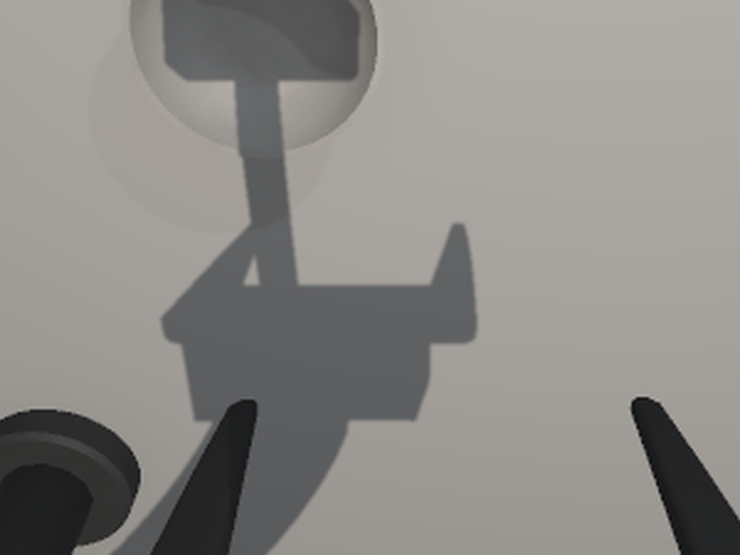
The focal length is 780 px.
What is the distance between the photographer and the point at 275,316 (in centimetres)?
40.4

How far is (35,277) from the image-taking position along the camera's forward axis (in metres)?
0.396

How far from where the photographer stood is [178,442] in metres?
0.455

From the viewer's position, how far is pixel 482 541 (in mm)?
492

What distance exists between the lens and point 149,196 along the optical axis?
369mm

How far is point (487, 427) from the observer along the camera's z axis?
44.1 cm

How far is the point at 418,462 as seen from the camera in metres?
0.457
